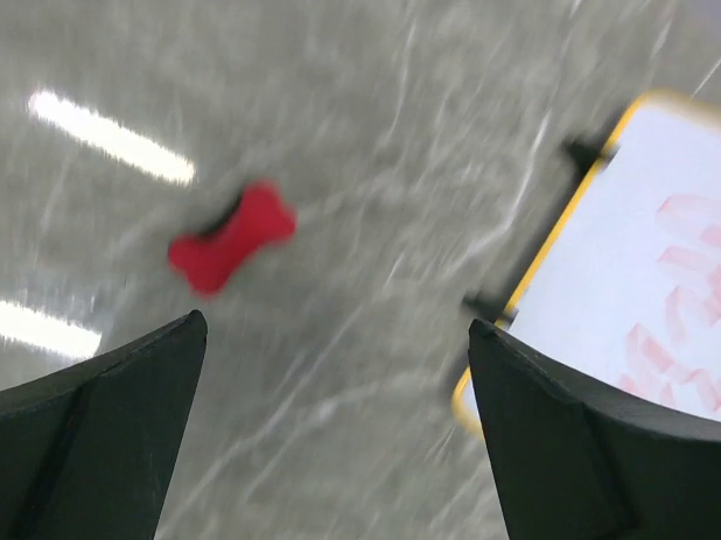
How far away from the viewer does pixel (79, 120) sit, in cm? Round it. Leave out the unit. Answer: 24
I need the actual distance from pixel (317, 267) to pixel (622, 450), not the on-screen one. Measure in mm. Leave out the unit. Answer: 246
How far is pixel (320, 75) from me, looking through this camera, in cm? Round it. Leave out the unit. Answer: 29
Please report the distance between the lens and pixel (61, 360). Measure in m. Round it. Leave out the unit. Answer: 0.25
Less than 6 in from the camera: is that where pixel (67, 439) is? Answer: Yes.
